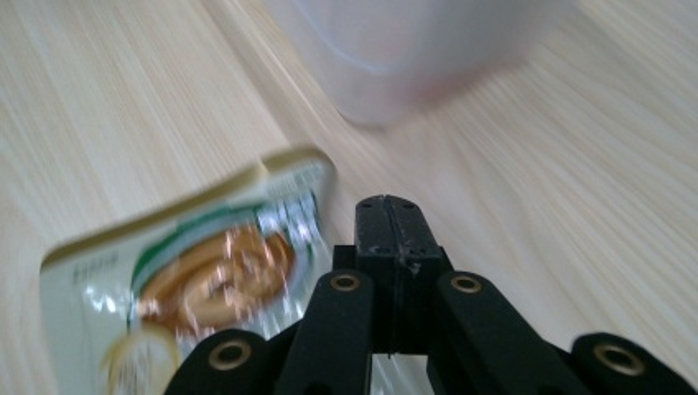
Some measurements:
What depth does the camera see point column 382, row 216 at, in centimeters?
I'd estimate 9.3 cm.
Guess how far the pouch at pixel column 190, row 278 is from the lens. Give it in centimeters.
Roughly 14.5 cm.
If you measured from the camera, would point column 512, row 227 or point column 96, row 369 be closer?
Point column 96, row 369, by the look of it.
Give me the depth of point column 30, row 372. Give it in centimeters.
12.8 cm.
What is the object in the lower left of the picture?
A shiny printed food packet
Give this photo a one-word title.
Gripper
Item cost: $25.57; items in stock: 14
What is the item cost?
The item cost is $25.57.
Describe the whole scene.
A black gripper with closed jaws reaches in from the bottom of the view over a pale wood-grain surface. A shiny packet with a brown and green picture lies to the left, and a blurry, whitish translucent container stands at the top.
